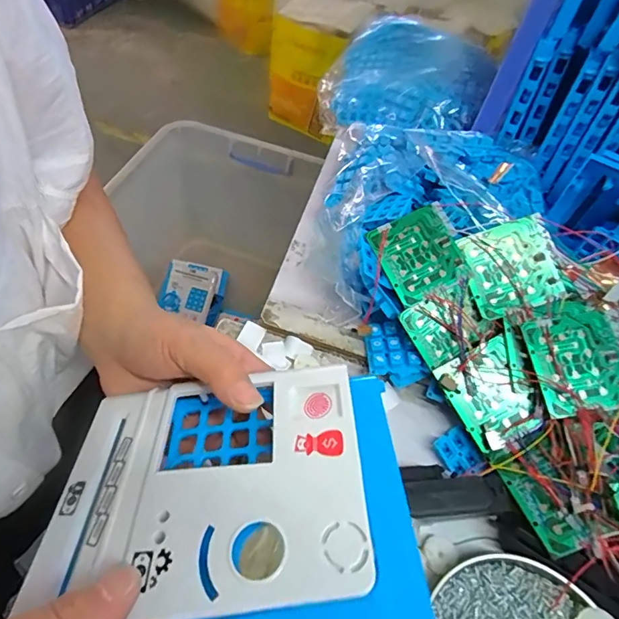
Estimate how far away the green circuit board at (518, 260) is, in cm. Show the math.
Opposite edges: (468, 284), (555, 256)
Physical span ≈ 7.6 cm
Apparent span = √((555 - 468)² + (284 - 256)²) = 91 px
Focal length ≈ 450 px
Depth = focal length × physical span / apparent span = 450 × 7.6 / 91 = 37.6 cm
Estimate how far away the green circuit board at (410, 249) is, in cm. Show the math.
Opposite edges: (378, 227), (417, 302)
Physical span ≈ 7.2 cm
Apparent span = √((417 - 378)² + (302 - 227)²) = 85 px
Depth = focal length × physical span / apparent span = 450 × 7.2 / 85 = 38.1 cm
